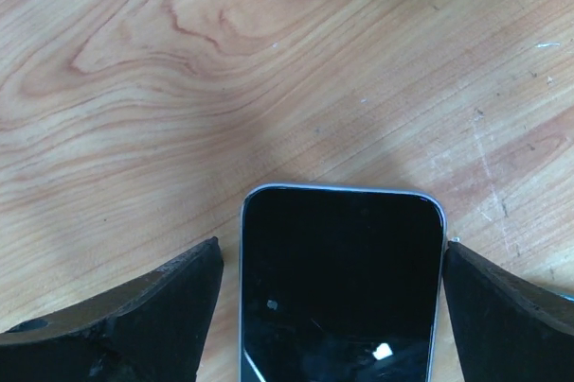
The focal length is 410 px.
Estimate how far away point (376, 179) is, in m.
0.149
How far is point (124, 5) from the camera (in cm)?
14.1
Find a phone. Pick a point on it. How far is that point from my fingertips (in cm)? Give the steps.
Where the fingertips would meet: pixel (332, 250), depth ~ 14.9 cm
Phone: pixel (344, 245), depth ~ 14.5 cm
Forward = object depth - fingertip depth = 14.5 - 14.9 = -0.4 cm
Right of the fingertips ~ 0.4 cm
Down from the fingertips ~ -0.2 cm
Total distance = sqrt(forward**2 + right**2 + down**2) = sqrt((-0.4)**2 + 0.4**2 + (-0.2)**2) = 0.6 cm
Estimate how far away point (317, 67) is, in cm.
14.3
